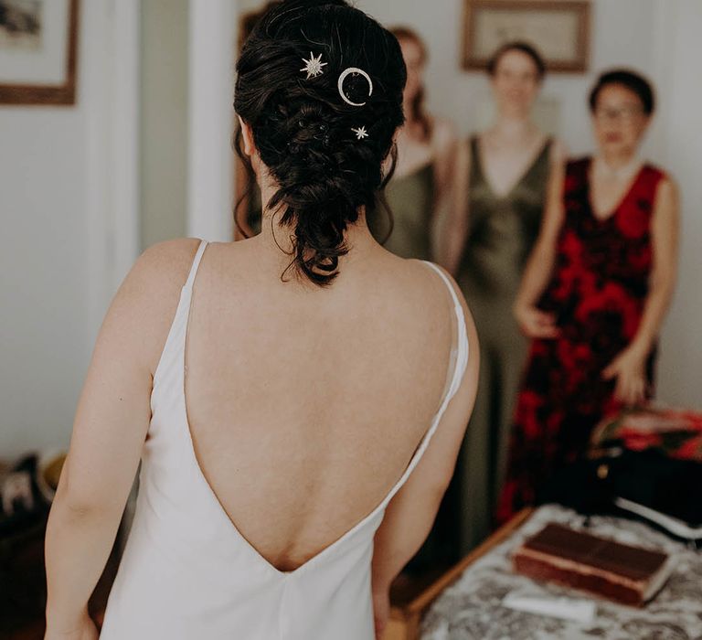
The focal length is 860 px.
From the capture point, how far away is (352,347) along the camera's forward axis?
98 cm

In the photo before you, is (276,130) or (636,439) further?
(636,439)

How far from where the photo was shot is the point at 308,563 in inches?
42.1

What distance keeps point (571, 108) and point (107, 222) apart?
185 centimetres

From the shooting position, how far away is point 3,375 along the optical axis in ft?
9.73

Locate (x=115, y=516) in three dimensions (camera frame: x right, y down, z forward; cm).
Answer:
(-28, 23, 100)

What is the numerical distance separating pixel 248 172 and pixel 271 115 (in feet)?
0.32

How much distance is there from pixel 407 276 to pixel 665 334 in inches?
101

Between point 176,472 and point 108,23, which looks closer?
point 176,472

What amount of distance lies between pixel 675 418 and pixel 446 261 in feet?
3.35

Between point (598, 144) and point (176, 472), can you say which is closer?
point (176, 472)

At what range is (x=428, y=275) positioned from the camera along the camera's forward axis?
41.4 inches

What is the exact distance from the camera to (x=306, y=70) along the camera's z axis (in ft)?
2.94

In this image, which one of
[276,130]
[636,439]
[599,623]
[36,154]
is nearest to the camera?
[276,130]

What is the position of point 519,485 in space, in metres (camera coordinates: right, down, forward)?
(0.61, 0.60, 3.10)

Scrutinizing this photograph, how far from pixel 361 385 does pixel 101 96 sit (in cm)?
258

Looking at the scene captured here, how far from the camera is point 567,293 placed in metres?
3.02

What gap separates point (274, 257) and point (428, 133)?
2.22 metres

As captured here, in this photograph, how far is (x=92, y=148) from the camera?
127 inches

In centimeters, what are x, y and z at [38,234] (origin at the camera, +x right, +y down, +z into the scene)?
(-112, -31, 306)

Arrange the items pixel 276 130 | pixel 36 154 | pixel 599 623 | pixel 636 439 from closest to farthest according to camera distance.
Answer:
pixel 276 130 < pixel 599 623 < pixel 636 439 < pixel 36 154

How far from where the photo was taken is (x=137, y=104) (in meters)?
3.22

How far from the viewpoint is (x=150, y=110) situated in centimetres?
322
